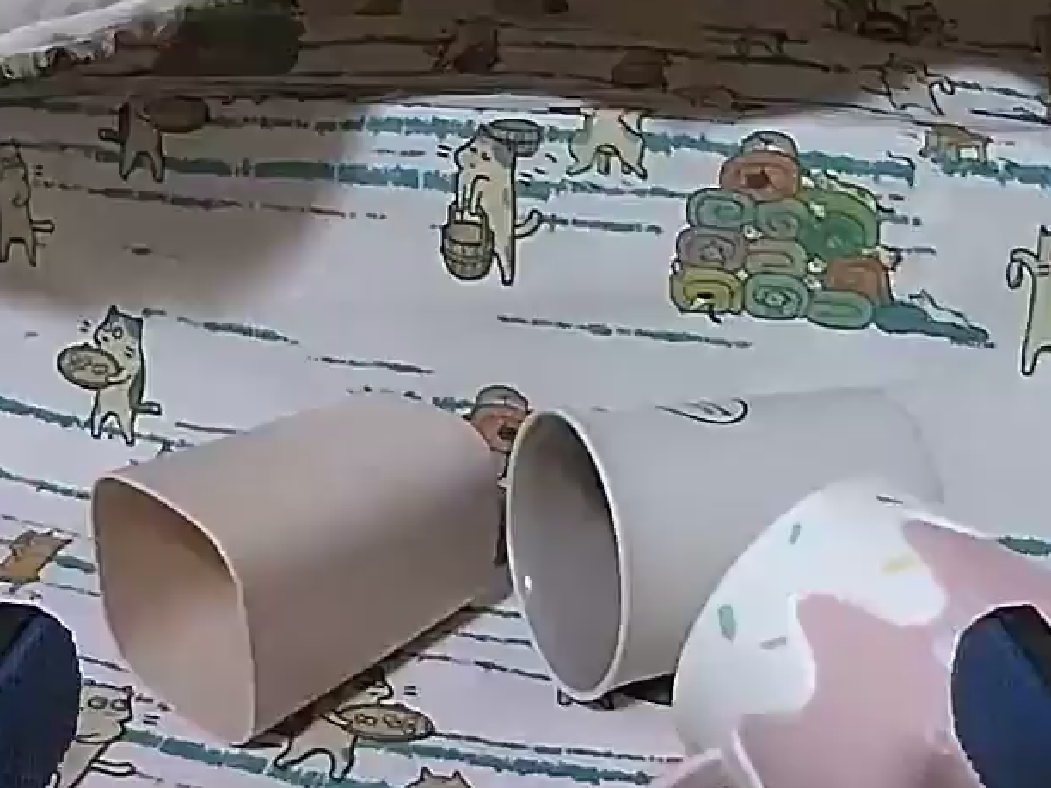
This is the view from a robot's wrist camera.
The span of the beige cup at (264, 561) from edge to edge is 0.08m.
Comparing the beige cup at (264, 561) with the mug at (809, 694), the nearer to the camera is the mug.
